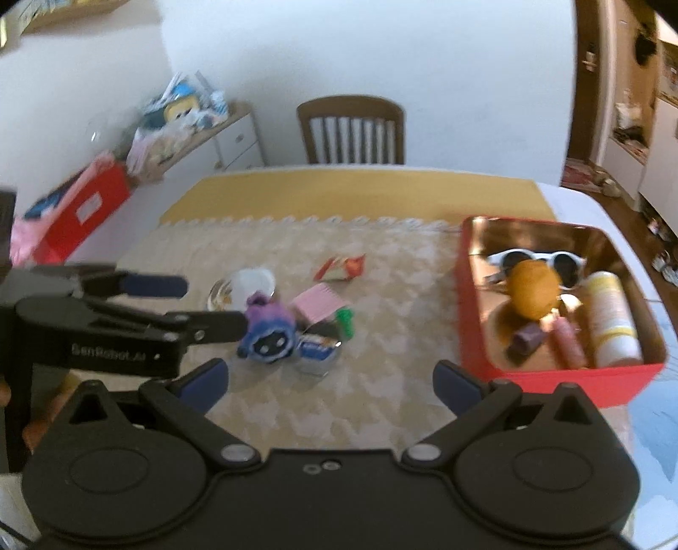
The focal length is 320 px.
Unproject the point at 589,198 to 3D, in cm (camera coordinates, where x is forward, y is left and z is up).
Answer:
(40.3, -45.6, 16.2)

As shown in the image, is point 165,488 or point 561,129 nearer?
point 165,488

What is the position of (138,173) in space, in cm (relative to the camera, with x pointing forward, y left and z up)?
(66.9, 50.6, 30.4)

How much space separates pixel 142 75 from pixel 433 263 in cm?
126.8

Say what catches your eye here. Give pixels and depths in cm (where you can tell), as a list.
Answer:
- orange ball (532, 292): 22.7 cm
- pink tube (565, 342): 21.5 cm
- red carton (80, 211): 53.8 cm
- cream bottle (610, 325)
- cluttered low sideboard (190, 127)

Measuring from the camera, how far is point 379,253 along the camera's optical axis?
360mm

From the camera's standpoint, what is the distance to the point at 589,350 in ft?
0.665

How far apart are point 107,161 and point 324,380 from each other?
29.64 inches

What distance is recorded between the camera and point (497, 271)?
292 millimetres

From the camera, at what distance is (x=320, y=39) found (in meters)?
0.863

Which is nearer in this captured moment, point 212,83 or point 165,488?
point 165,488

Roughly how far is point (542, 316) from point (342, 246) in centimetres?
23.9

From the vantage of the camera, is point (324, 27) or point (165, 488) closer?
point (165, 488)

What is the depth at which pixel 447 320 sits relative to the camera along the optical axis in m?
0.280

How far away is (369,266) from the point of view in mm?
347

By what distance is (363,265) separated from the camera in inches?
12.59

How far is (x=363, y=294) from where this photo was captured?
318mm

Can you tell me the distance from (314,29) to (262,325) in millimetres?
1126
